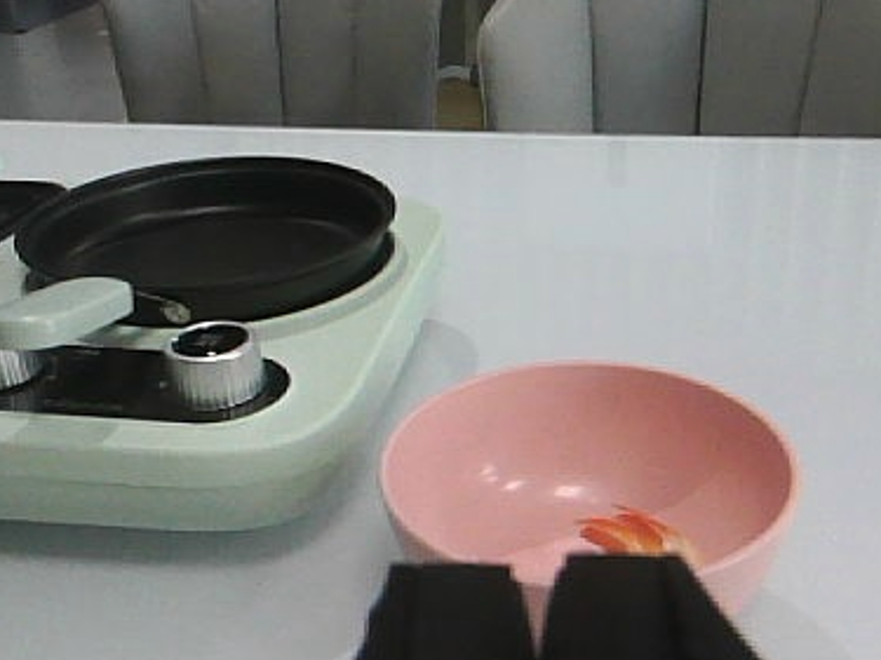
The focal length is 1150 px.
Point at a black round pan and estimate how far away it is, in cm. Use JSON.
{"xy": [231, 238], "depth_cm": 55.6}
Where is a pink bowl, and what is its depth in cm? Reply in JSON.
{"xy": [525, 452], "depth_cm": 42.2}
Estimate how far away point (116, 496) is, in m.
0.388
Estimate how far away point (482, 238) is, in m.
0.708
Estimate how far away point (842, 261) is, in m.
0.666
